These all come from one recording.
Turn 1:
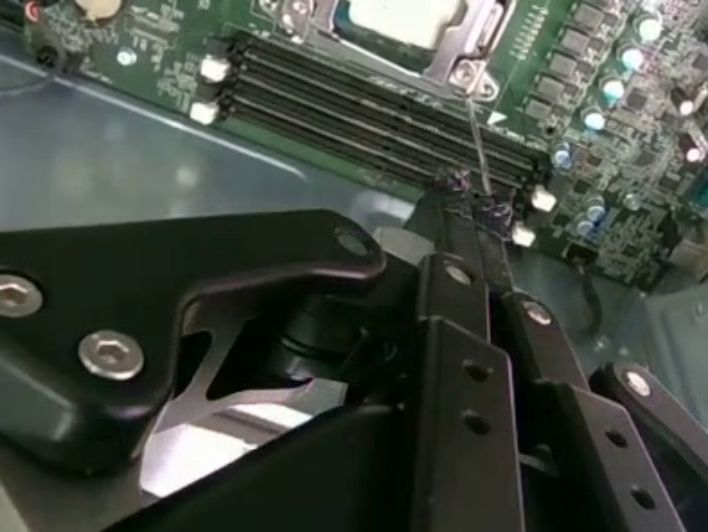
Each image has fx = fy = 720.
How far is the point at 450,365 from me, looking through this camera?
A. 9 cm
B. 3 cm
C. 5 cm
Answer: A.
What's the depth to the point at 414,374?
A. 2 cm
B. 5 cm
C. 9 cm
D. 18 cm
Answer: C.
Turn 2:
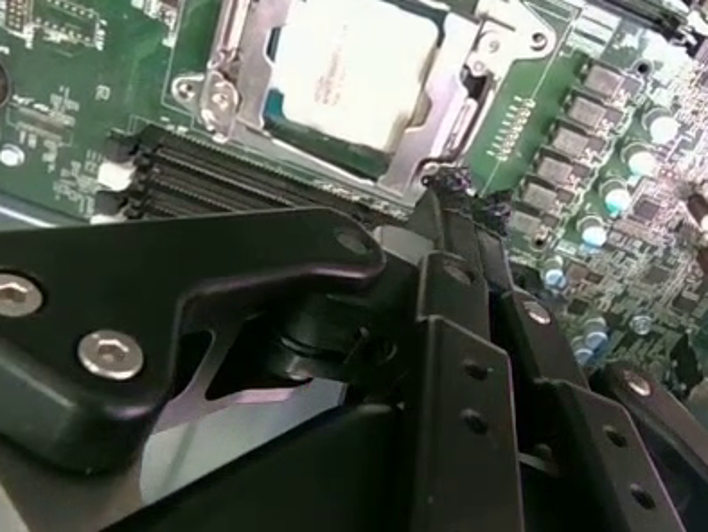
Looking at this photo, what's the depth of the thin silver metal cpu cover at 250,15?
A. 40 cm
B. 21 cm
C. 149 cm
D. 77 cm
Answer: B.
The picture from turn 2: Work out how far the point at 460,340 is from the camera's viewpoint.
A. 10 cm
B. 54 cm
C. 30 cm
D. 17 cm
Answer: A.
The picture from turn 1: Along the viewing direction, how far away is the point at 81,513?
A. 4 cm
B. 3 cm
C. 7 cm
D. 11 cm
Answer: C.
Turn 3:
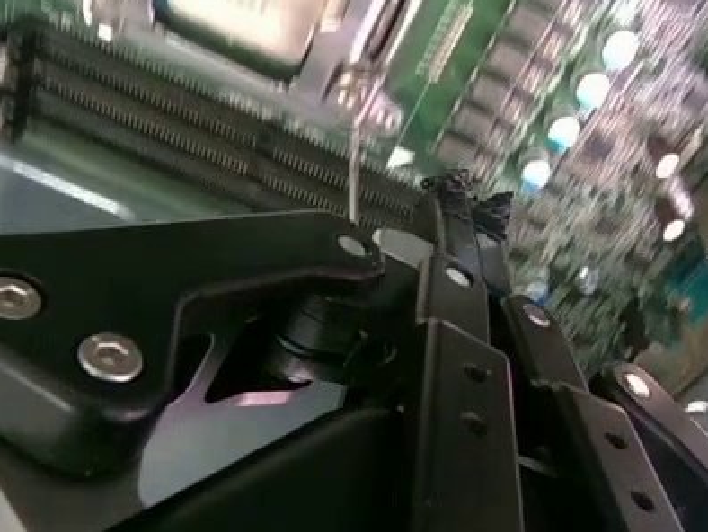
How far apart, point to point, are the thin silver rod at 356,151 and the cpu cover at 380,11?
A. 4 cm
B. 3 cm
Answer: A.
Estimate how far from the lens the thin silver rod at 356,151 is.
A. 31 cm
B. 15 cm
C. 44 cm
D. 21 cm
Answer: D.
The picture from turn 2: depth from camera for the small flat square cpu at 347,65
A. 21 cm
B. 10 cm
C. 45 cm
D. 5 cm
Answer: A.
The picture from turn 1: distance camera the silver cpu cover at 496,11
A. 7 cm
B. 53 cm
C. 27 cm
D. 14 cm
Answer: C.
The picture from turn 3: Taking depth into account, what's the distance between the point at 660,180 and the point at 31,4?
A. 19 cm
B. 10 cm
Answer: A.
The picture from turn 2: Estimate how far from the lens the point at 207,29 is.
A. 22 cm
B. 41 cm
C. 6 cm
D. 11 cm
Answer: A.
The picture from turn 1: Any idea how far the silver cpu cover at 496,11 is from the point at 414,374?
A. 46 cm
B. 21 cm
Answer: B.
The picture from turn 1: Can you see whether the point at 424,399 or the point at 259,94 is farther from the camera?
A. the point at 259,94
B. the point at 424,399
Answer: A.
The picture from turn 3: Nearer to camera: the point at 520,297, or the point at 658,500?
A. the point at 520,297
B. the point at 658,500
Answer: B.
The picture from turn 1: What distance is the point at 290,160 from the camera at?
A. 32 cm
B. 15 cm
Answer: A.
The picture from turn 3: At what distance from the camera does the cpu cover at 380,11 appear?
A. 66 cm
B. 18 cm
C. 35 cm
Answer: B.
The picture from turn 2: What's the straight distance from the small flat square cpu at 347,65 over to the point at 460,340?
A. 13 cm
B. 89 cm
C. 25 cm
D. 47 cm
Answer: A.
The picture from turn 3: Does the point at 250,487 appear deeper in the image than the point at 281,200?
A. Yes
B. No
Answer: B.
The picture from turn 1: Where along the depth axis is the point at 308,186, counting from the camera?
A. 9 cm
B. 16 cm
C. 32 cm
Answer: C.
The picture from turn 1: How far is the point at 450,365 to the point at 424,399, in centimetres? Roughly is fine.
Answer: 1 cm
